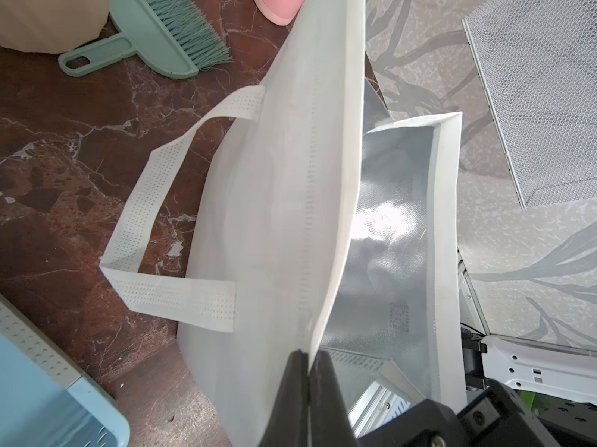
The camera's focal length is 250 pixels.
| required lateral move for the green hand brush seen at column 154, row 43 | Left. |
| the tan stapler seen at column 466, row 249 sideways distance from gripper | Can't see any tan stapler. |
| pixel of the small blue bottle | Not in the image. |
